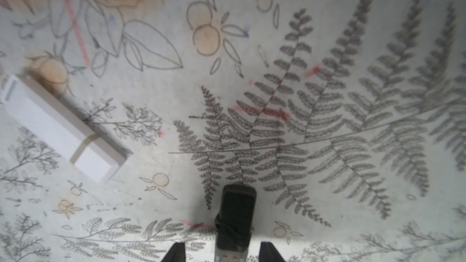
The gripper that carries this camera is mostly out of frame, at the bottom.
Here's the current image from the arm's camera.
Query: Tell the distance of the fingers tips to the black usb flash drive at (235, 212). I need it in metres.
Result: 0.022
